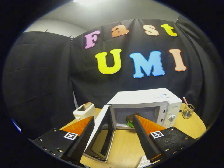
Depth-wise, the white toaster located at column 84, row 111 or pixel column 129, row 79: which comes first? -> white toaster located at column 84, row 111
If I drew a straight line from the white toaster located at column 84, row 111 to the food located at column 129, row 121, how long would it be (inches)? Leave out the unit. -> 12.7
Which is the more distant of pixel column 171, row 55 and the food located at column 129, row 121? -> pixel column 171, row 55
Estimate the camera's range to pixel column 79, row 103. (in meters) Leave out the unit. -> 1.038
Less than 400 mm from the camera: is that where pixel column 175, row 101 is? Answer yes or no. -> yes
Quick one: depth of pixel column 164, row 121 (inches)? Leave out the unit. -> 11.0
